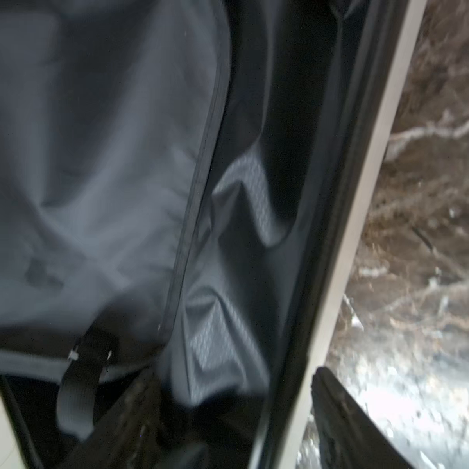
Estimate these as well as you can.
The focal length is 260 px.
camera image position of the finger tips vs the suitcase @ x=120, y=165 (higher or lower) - lower
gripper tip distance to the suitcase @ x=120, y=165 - 160 mm
